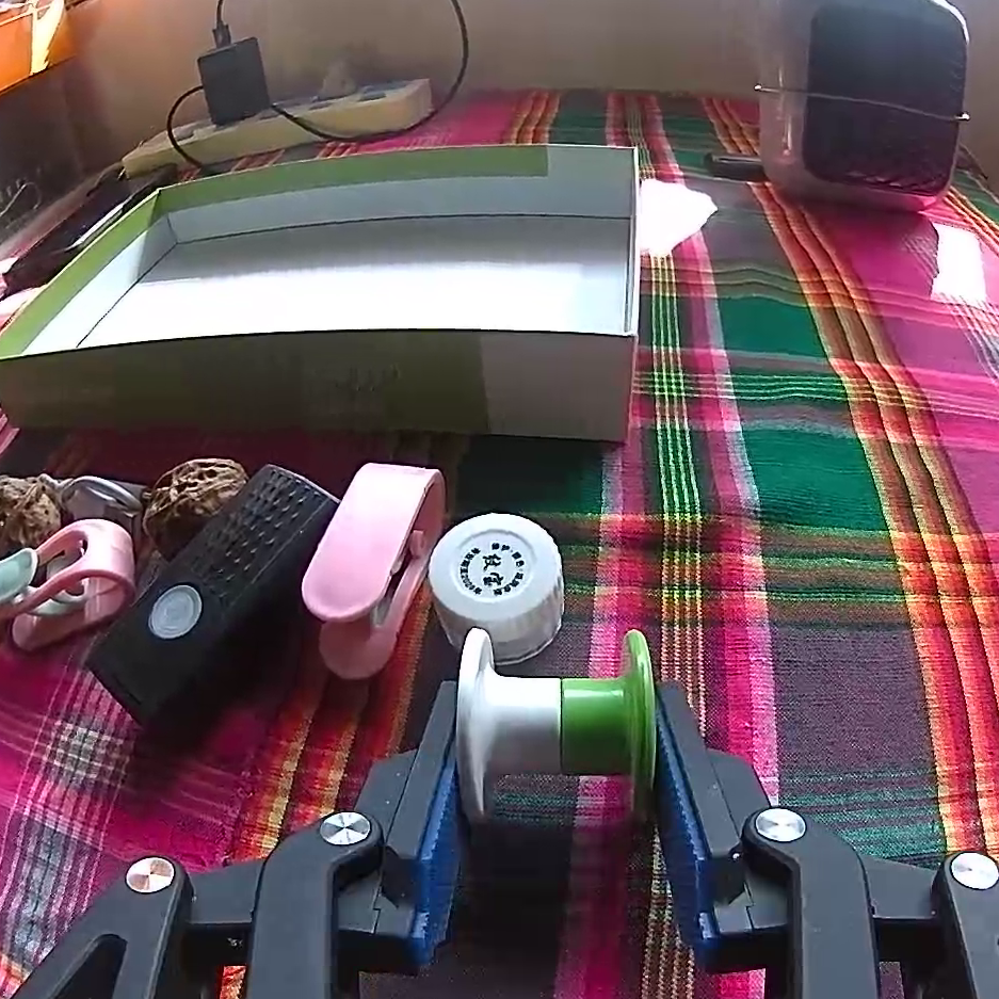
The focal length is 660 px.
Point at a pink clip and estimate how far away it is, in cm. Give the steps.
Position in the image: (383, 532)
Edges: (326, 664), (409, 467)
Size in the image = √((409 - 326)² + (664 - 467)²) = 214 px
Real size ≈ 4.6 cm
Distance = focal length × real size / size in the image = 660 × 4.6 / 214 = 14.2 cm
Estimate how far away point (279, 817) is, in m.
0.114
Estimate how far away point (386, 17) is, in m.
0.408
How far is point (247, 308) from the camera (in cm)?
23.1
